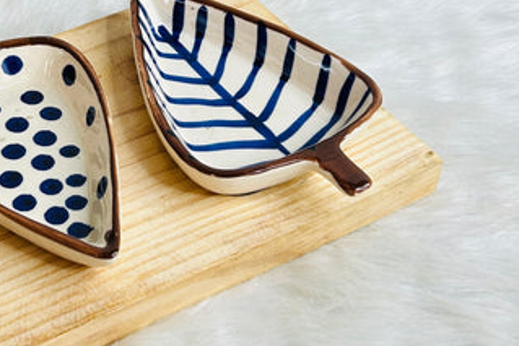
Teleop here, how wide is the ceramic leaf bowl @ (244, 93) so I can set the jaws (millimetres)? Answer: 81 mm
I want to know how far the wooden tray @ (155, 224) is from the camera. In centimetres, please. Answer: 55.1 cm
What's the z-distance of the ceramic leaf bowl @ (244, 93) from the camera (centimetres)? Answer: 61.1 cm
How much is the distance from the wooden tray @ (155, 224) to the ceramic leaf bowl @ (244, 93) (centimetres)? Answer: 9.2 cm
